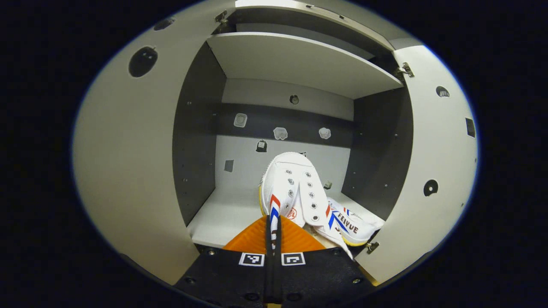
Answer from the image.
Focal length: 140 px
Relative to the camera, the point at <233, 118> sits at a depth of 387 millimetres.
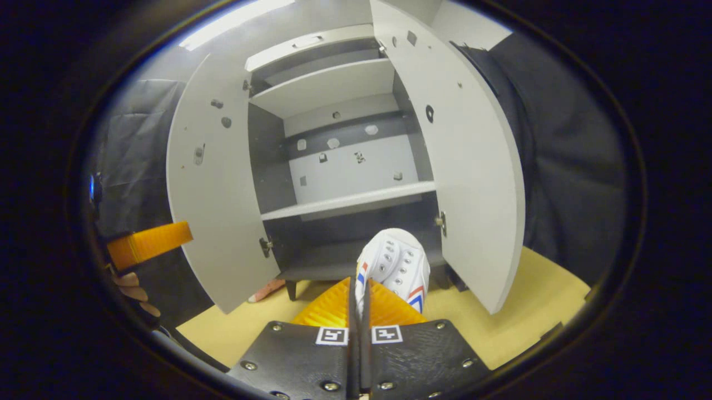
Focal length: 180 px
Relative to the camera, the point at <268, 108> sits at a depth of 528 millimetres.
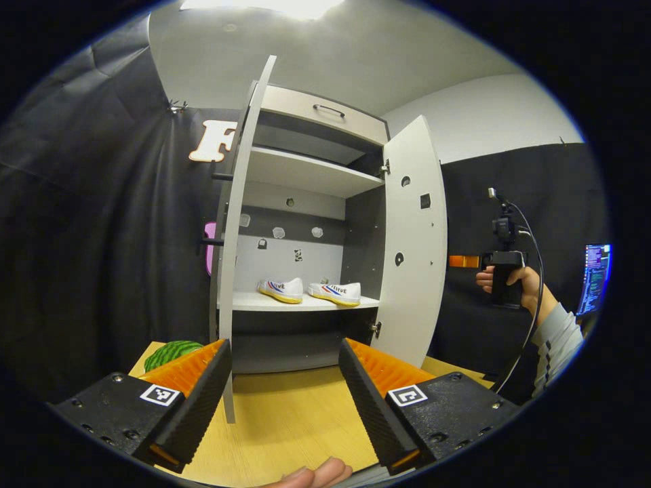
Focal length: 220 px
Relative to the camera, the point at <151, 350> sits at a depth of 502 millimetres.
